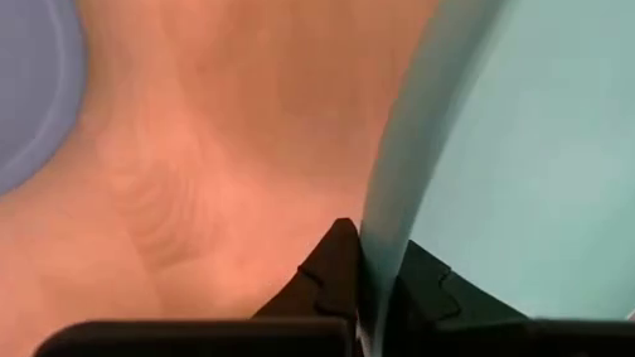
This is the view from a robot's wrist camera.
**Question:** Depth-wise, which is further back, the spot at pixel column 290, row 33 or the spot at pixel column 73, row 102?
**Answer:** the spot at pixel column 290, row 33

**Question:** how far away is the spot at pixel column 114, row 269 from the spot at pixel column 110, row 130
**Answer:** about 7.9 cm

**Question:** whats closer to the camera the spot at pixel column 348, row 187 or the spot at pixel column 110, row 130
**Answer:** the spot at pixel column 110, row 130

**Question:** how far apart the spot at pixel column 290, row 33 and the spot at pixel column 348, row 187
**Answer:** about 10.7 cm

